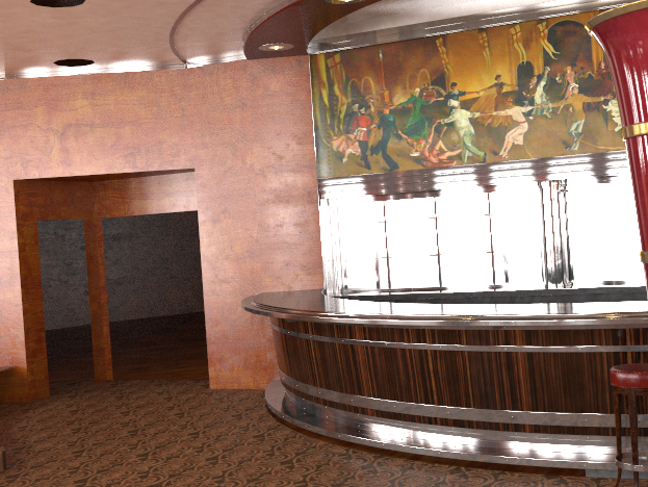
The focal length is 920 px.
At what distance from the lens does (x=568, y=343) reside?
19.6 ft

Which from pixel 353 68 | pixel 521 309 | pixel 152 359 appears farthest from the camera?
pixel 152 359

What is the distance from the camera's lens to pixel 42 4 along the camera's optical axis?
8.36 metres

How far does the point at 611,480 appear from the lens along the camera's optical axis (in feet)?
18.9

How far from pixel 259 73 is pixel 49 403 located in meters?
4.22

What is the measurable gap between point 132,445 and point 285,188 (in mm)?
3396

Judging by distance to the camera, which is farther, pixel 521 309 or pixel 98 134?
pixel 98 134

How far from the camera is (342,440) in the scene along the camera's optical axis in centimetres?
752

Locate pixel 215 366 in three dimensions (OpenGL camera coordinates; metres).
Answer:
(-1.20, -1.36, -10.20)

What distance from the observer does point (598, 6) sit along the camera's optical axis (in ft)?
28.1

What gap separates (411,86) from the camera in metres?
9.43

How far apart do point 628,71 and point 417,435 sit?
5421mm

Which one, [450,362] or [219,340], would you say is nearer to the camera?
[450,362]

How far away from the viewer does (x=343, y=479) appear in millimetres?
6183

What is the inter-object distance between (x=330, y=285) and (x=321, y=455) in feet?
10.9

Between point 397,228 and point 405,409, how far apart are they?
3309 millimetres

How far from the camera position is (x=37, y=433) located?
8397 millimetres

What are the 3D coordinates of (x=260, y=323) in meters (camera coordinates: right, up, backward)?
(-0.68, -0.86, -9.94)

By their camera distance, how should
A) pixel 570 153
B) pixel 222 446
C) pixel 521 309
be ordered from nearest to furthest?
pixel 521 309
pixel 222 446
pixel 570 153

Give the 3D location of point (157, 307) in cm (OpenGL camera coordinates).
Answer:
(-381, -146, -2109)

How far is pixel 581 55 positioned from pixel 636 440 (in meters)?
4.56

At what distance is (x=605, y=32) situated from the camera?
5.38 ft

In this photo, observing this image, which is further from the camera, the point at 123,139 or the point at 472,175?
the point at 123,139
